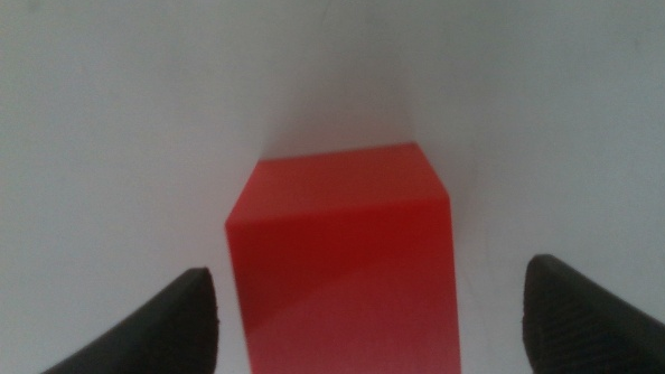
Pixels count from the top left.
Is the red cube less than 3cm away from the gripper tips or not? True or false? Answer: true
